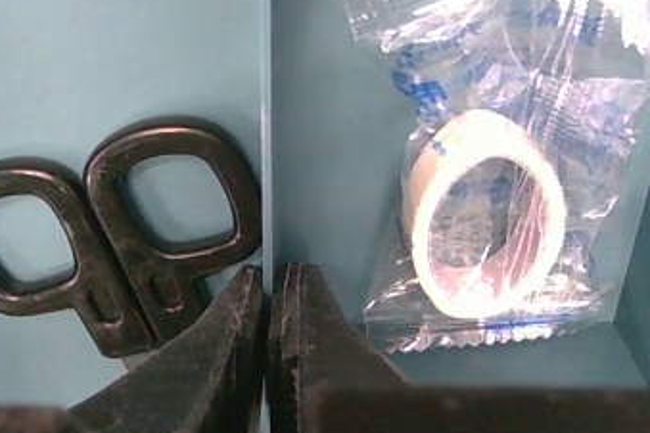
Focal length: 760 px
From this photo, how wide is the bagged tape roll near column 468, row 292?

About 3.2cm.

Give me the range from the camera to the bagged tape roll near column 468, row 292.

It's about 15.4cm away.

